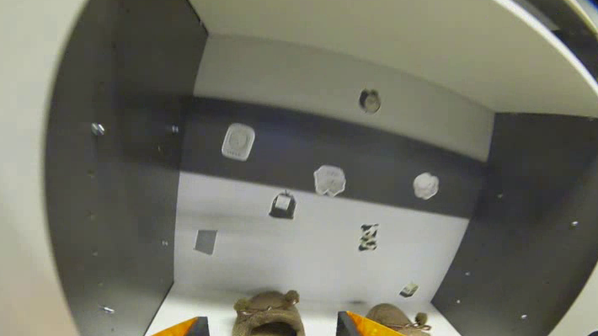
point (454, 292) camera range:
416 mm
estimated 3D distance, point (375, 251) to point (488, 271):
224 mm
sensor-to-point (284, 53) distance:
367 mm
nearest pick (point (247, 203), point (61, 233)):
Point (61, 233)
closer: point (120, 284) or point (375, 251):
Point (120, 284)
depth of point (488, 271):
356 mm
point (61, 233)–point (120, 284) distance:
118 mm
